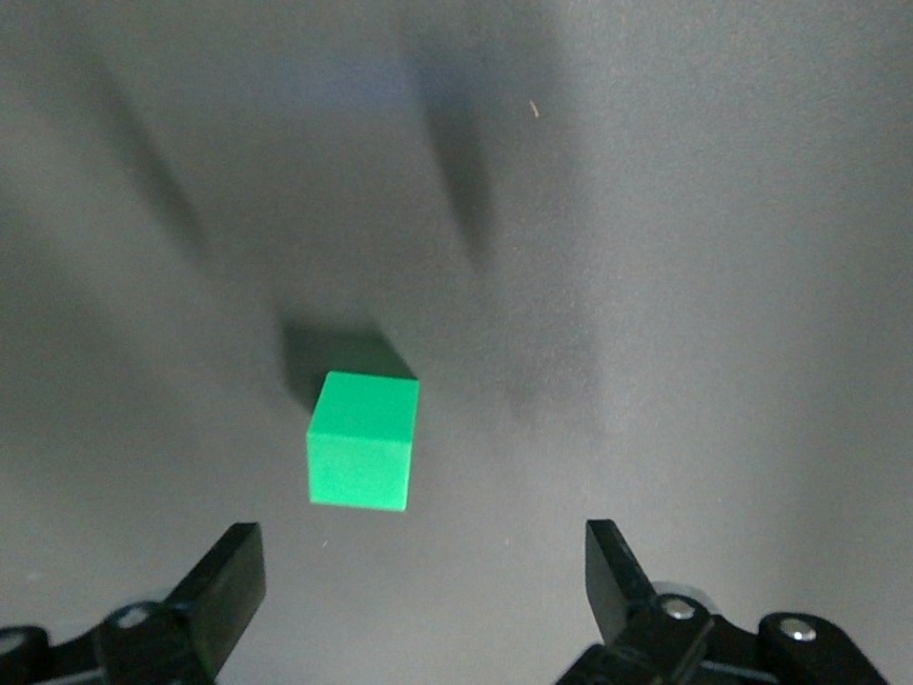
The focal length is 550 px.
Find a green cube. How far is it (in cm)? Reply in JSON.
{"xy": [363, 424], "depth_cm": 19.1}
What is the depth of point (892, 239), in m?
0.175
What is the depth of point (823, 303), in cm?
18.9
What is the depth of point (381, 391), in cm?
20.5
